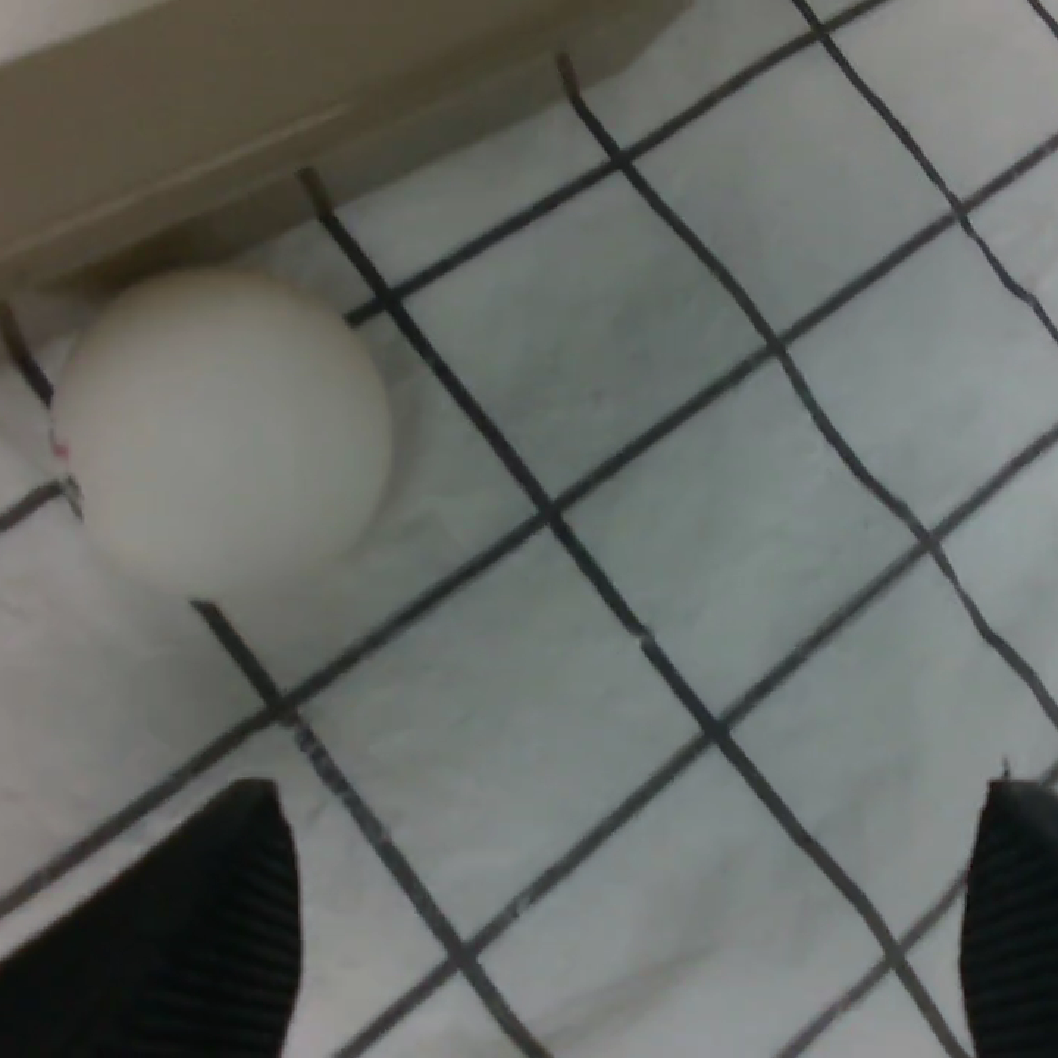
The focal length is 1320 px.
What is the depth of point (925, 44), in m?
0.25
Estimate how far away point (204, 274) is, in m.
0.17
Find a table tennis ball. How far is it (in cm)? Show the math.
Pixel: (222, 398)
Edge pixels: (172, 274), (274, 580)
Size in the image = √((274 - 172)² + (580 - 274)²) = 323 px
Physical size ≈ 4.0 cm
Distance from the camera = focal length · physical size / size in the image = 1320 · 4.0 / 323 = 16.3 cm
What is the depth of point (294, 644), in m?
0.18
